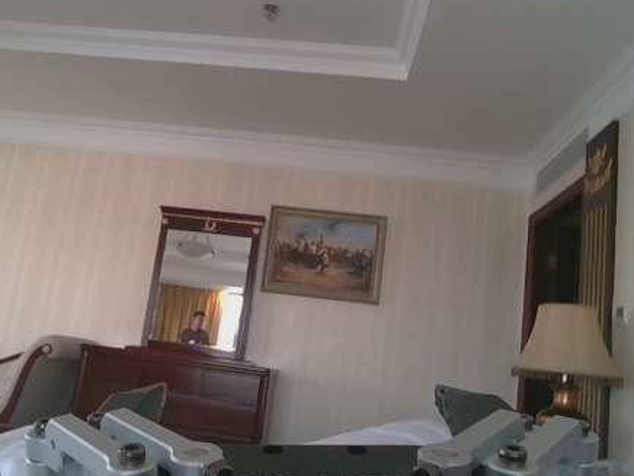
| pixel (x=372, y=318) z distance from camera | 372 centimeters |
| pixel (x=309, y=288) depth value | 377 centimeters |
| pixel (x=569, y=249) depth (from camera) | 351 centimeters |
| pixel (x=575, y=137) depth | 327 centimeters |
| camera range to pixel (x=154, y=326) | 369 centimeters |
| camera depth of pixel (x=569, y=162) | 330 centimeters |
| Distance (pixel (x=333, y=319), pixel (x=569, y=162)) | 166 centimeters |
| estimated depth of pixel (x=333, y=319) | 372 centimeters |
